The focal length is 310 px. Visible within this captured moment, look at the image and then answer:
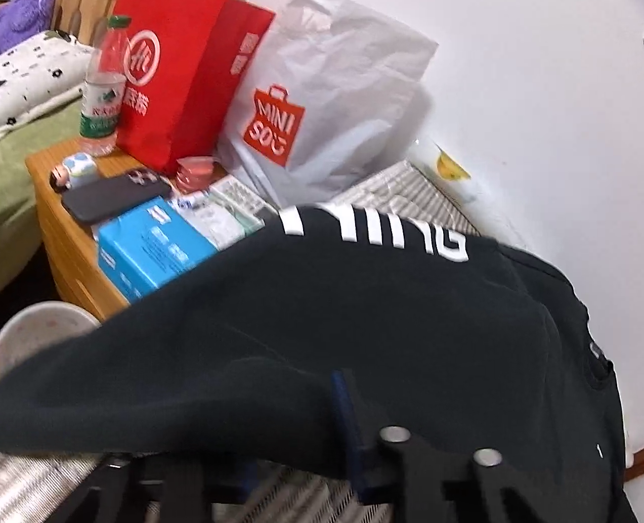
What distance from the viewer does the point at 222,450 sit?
0.067 metres

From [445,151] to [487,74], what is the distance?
14.2 cm

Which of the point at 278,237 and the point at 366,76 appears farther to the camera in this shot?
the point at 366,76

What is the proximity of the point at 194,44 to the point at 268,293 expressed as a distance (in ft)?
1.073

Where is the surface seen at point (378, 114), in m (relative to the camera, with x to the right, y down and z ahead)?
(0.074, -0.191, 0.366)

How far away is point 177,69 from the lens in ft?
0.984

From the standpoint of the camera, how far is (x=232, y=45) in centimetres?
31.3

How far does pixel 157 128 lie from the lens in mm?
348

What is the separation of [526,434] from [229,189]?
423mm

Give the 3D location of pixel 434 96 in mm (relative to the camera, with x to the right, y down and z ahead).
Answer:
(165, -244, 388)

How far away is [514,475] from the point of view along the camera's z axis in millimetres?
51

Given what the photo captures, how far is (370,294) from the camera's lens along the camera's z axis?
0.184 metres

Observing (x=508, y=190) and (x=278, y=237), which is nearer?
(x=278, y=237)

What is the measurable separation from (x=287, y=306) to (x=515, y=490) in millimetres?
127

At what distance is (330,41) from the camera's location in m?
0.289

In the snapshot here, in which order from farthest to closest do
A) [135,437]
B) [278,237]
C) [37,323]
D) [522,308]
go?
[37,323], [522,308], [278,237], [135,437]

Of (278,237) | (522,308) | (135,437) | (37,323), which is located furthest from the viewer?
(37,323)

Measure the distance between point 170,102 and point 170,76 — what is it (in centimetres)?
3.6

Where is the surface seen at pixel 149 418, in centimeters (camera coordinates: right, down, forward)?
(-4.5, 4.1, 6.5)

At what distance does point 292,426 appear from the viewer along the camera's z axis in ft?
0.275

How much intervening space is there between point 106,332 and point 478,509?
133mm

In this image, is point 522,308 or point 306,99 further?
point 306,99

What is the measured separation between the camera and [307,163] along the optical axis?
39.1 cm
